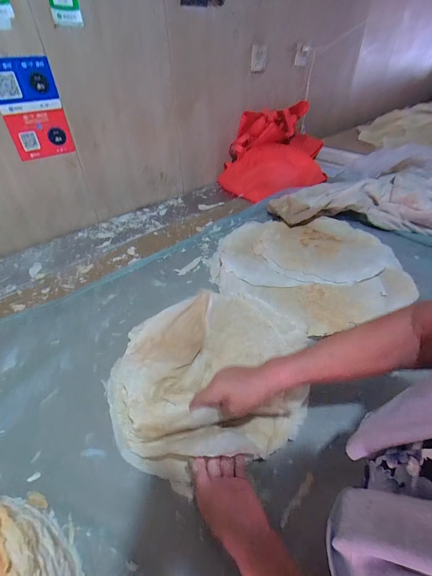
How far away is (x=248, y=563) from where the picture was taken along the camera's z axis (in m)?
0.309

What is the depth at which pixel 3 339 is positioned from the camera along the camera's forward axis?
0.632 metres

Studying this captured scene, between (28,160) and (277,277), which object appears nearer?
(277,277)

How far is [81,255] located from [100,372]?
0.490 meters

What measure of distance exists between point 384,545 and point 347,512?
0.060m

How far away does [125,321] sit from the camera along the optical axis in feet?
2.311

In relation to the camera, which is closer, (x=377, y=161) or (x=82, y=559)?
(x=82, y=559)

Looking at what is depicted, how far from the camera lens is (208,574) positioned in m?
0.355

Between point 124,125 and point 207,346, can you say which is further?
point 124,125

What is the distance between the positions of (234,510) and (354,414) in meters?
0.261

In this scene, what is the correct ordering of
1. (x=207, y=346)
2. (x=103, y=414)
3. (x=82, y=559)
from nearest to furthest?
1. (x=82, y=559)
2. (x=103, y=414)
3. (x=207, y=346)

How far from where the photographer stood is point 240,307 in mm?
660

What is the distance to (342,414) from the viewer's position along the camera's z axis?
19.55 inches

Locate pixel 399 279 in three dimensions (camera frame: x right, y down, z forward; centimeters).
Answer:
(46.4, -2.2, 72.9)

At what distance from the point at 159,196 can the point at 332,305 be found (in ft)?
3.017

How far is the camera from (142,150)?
44.06 inches

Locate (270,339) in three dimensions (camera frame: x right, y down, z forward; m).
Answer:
(0.113, 0.106, 0.597)

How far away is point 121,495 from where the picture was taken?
42.3 centimetres

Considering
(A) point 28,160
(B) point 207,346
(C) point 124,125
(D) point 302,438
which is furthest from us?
(C) point 124,125

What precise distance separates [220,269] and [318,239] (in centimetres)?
32.2

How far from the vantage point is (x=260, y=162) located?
1.323 meters

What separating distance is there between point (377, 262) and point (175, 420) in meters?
0.663

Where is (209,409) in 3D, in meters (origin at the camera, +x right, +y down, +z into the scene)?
(-0.010, 0.186, 0.441)
